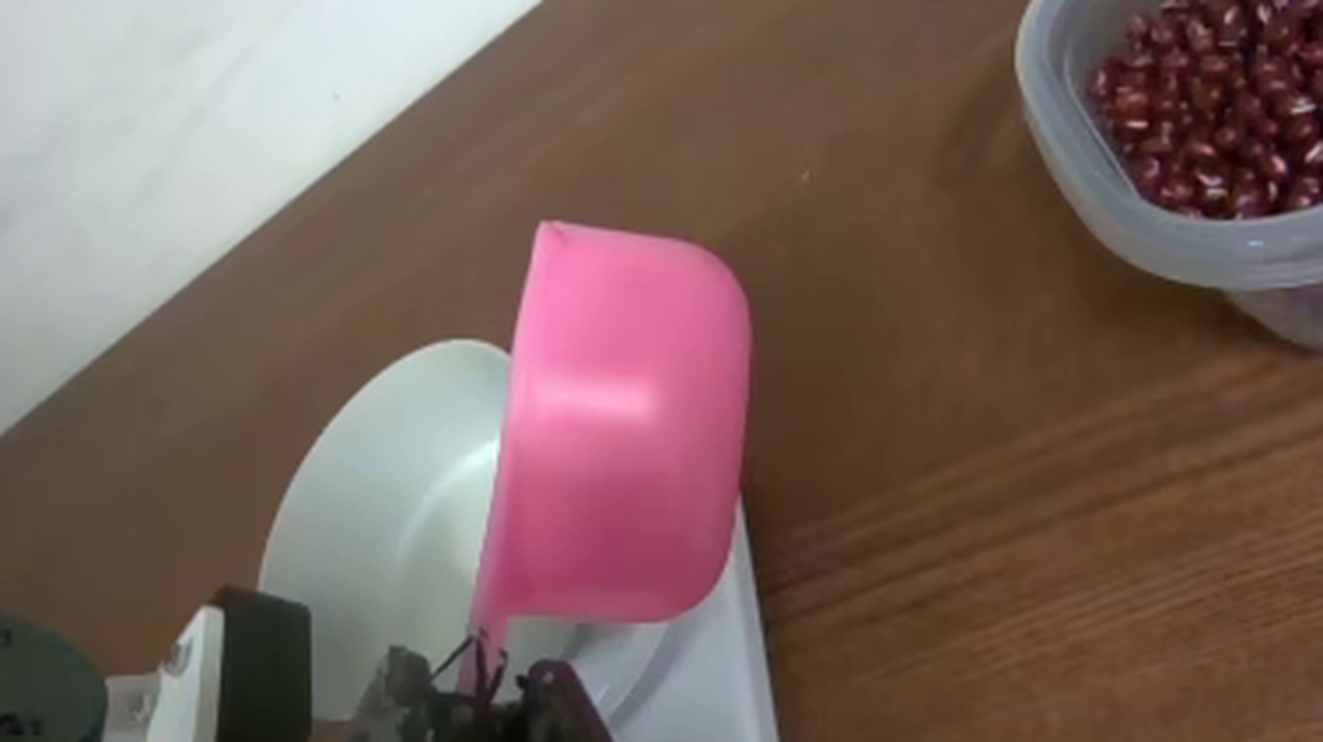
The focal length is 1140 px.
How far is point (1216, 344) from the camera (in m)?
0.283
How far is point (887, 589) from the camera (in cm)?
31.1
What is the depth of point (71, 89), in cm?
68.1
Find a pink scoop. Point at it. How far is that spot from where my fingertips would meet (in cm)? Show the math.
Where the fingertips would meet: pixel (495, 717), depth: about 9.5 cm
Pink scoop: pixel (628, 383), depth: about 10.4 cm
Ahead = object depth - fingertip depth = 10.4 - 9.5 = 0.9 cm
Right of the fingertips: about 1.2 cm
Down from the fingertips: about -2.7 cm
Straight-line distance = sqrt(ahead^2 + right^2 + down^2) = sqrt(0.9^2 + 1.2^2 + (-2.7)^2) = 3.1 cm
